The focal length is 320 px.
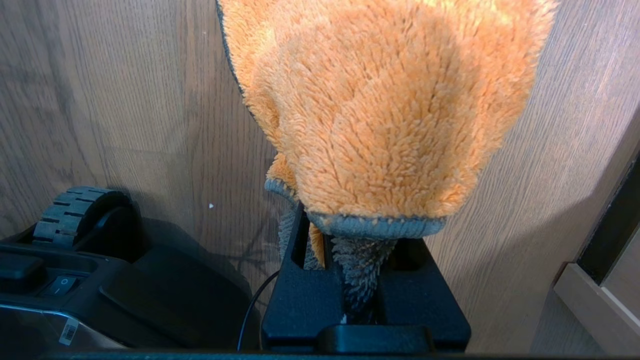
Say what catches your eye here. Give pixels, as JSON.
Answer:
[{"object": "cloth", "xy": [385, 100]}]

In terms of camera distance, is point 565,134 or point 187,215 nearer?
point 565,134

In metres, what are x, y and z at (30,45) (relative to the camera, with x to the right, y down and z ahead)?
(-0.374, -0.176, 0.409)

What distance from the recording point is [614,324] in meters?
0.428

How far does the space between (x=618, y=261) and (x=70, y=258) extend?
0.689 meters

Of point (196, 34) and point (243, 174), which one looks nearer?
point (196, 34)

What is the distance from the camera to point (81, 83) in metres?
0.426

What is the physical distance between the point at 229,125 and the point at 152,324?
0.252 meters

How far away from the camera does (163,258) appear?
47.1 centimetres

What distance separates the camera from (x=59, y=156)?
0.475 meters

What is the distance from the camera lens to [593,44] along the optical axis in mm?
361

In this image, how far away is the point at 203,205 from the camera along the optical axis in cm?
49.4

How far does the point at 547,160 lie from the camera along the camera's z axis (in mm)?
426

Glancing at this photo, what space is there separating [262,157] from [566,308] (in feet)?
1.816

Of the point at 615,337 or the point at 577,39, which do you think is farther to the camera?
the point at 615,337

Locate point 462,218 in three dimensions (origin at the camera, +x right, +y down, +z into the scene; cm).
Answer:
(20.6, 5.3, 47.2)

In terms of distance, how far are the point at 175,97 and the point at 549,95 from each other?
473 mm

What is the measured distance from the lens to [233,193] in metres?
0.481
